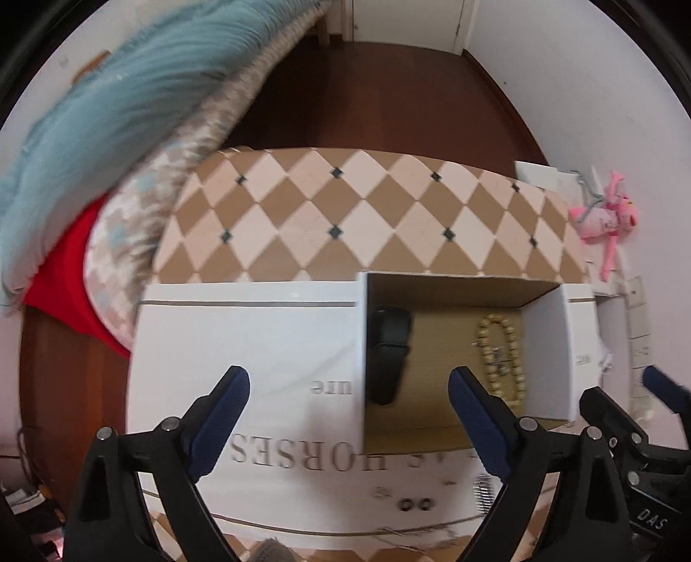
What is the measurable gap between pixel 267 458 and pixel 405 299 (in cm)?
18.7

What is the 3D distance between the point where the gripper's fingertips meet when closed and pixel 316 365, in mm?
103

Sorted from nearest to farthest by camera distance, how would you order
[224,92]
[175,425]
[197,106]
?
[175,425]
[197,106]
[224,92]

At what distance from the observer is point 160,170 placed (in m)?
0.293

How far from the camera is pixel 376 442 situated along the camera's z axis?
0.169m

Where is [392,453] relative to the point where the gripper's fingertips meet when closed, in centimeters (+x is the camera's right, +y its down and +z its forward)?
(2.8, 6.2, 0.8)

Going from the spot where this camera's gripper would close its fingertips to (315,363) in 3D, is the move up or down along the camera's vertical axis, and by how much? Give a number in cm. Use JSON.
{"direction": "down", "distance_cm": 2.6}

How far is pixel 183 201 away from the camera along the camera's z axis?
285 mm

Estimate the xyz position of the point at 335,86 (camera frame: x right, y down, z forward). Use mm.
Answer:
(-60, -1071, 1066)

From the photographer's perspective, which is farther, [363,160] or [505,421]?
[363,160]

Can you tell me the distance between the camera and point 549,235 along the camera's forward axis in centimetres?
26.9

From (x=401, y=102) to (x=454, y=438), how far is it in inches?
53.22

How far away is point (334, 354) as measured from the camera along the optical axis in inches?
9.02

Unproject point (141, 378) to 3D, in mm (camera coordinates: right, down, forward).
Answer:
(-226, 94, 216)

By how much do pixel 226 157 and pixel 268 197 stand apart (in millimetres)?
112

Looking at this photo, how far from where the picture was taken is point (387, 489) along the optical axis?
189mm

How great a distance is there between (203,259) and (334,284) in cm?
14.9

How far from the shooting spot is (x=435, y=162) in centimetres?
29.9

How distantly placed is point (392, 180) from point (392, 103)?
1078mm

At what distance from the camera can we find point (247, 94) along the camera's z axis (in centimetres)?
42.6

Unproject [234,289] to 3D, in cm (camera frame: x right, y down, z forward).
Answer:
(-11.3, -0.4, 24.8)

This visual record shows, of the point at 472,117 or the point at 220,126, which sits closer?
the point at 220,126

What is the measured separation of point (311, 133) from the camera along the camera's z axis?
3.069 ft

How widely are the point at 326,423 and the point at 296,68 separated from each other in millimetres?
1776

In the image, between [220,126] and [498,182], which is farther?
[220,126]

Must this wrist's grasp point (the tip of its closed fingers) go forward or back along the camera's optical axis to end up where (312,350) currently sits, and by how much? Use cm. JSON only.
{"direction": "forward", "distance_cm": 10.0}

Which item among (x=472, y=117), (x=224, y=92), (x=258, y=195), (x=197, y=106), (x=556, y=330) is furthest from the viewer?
(x=472, y=117)
